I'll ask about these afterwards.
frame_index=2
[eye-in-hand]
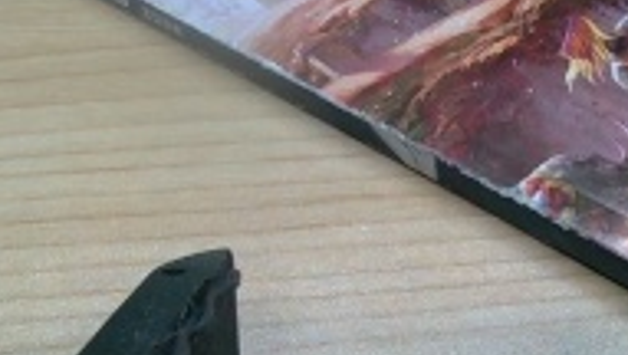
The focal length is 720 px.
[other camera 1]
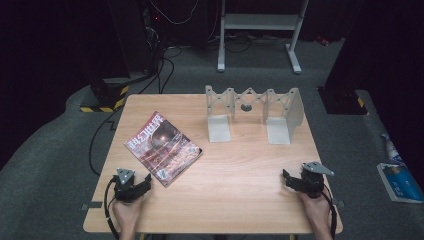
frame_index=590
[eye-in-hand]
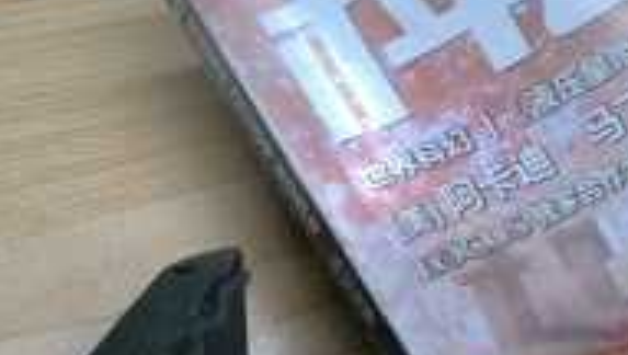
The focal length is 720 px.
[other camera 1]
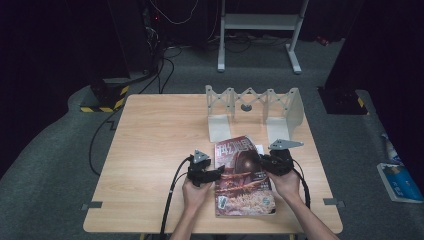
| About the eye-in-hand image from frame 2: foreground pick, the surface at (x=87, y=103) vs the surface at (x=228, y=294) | surface at (x=228, y=294) |
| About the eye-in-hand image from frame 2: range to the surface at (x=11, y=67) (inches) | 6.3 |
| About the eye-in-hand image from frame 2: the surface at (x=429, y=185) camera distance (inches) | 5.2 |
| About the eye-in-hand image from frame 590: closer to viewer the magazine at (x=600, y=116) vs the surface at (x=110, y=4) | magazine at (x=600, y=116) |
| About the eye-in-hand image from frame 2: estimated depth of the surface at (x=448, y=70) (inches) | 5.7 |
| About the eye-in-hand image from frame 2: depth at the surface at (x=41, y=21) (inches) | 6.7 |
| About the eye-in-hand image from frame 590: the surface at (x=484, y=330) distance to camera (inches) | 4.4 |
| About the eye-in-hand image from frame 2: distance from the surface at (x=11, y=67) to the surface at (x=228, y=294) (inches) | 3.8 |
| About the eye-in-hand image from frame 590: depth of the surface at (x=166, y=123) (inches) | 5.6 |
